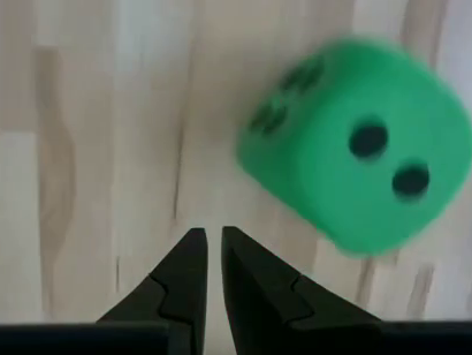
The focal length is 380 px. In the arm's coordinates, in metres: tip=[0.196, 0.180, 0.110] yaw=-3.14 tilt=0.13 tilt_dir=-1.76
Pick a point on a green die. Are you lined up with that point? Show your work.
Green die: pixel (357, 140)
Where the gripper would land: (199, 168)
Offset right in the picture: about 0.057 m
Offset up in the picture: about 0.026 m
Picture right, in the arm's axes = (cos(yaw), sin(yaw)) = (cos(-3.14), sin(-3.14)) = (-1.000, -0.002)
Picture up, in the arm's axes = (-sin(yaw), cos(yaw)) = (0.002, -1.000)
Move = offset right * picture right + offset up * picture up = 0.057 * (-1.000, -0.002) + 0.026 * (0.002, -1.000) = (-0.057, -0.026) m
New position = tip + move = (0.196, 0.180) + (-0.057, -0.026) = (0.139, 0.154) m
Distance to move = sqrt((-0.057)^2 + (-0.026)^2) = 0.063 m
Lined up (within 0.02 m)? 0.063 >= 0.02, so no
